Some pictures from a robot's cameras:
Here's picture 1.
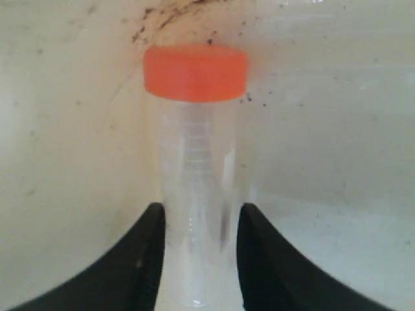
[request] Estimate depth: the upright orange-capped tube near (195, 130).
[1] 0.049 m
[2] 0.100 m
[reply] [2]
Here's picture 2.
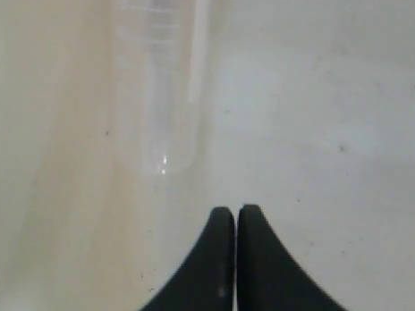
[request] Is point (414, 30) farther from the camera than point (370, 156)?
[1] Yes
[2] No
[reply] [2]
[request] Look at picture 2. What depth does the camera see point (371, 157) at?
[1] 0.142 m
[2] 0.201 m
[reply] [1]
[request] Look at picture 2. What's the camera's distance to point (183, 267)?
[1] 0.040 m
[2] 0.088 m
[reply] [2]
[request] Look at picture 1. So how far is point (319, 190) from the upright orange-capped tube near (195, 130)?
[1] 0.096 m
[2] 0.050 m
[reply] [2]
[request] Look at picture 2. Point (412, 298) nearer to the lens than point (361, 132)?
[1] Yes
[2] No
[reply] [2]
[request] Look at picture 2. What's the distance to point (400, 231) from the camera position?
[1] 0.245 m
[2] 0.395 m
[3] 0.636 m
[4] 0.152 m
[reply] [4]
